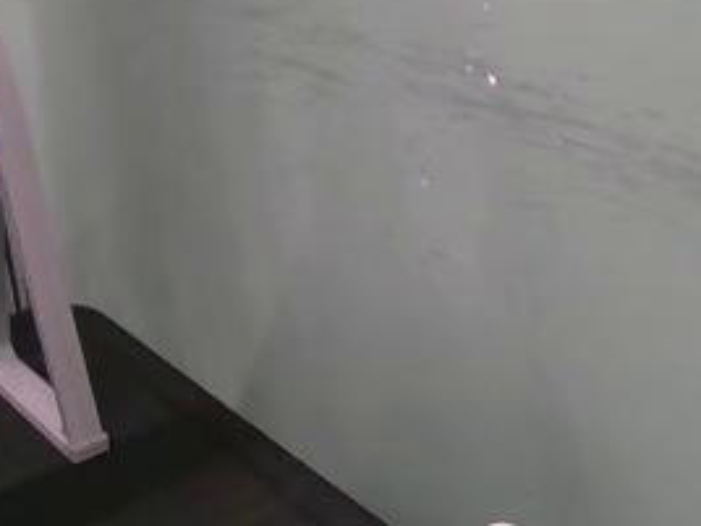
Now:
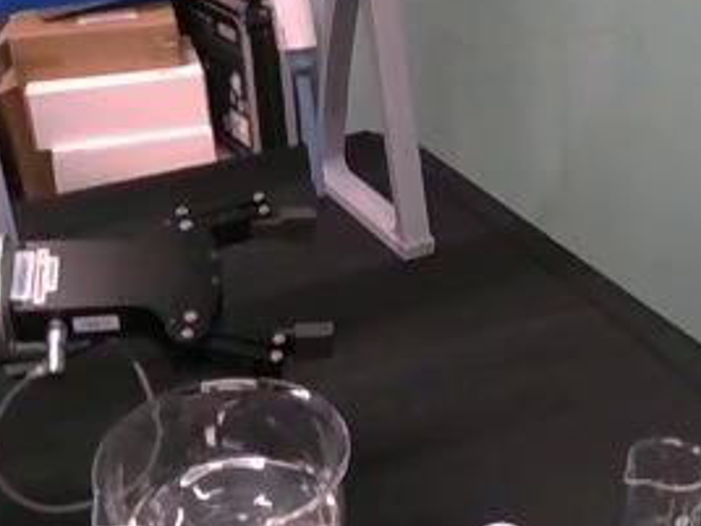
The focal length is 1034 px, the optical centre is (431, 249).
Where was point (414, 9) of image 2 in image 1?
[118, 147]
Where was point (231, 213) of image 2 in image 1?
out of view
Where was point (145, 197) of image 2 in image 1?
out of view
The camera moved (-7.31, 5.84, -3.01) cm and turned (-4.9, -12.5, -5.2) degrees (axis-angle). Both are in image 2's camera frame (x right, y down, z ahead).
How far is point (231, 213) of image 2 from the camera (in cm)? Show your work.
In image 1: out of view, so can't triangulate
Depth ≈ 54.0 cm
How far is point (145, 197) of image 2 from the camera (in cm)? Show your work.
In image 1: out of view, so can't triangulate
Depth ≈ 86.9 cm
